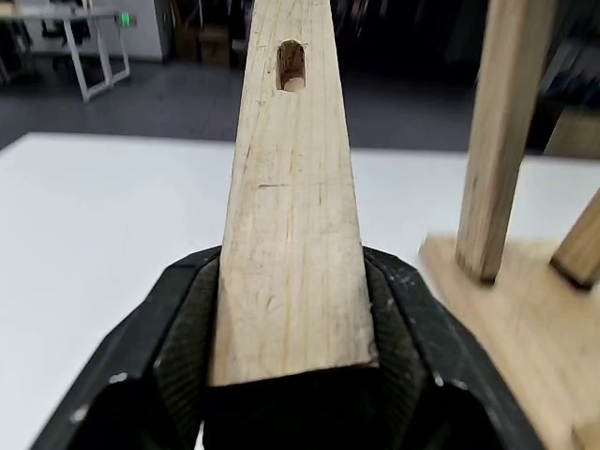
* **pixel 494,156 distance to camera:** 192 millimetres
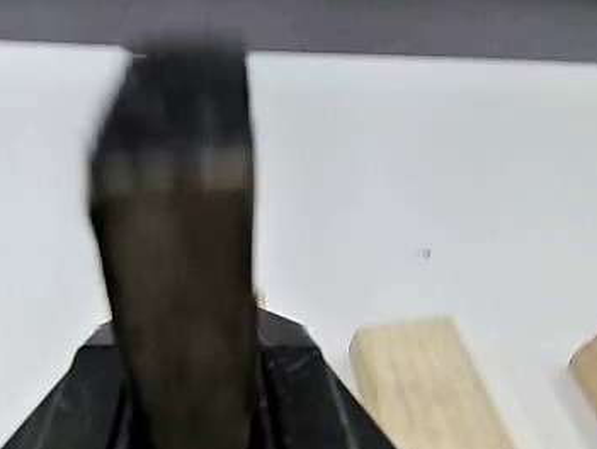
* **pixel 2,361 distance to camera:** 177 millimetres
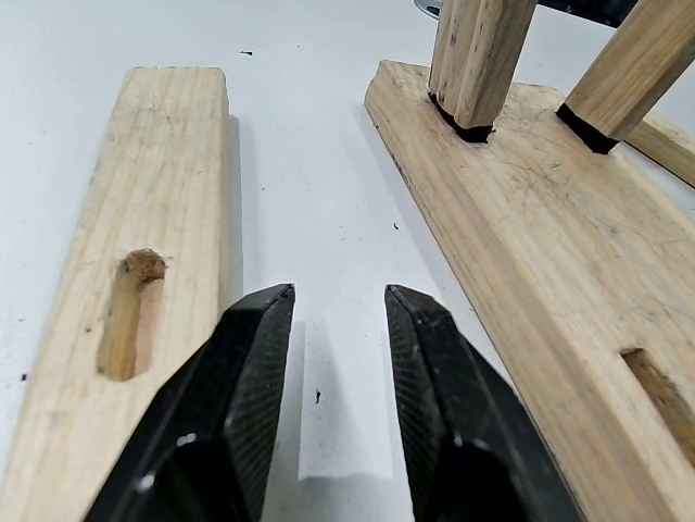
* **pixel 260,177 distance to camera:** 142 millimetres
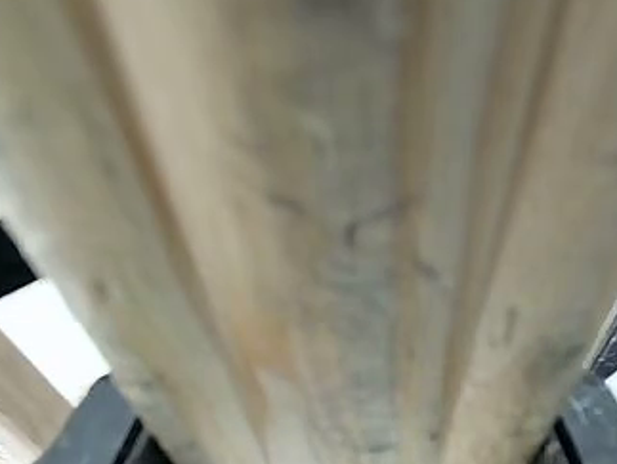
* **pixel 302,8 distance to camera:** 34 millimetres
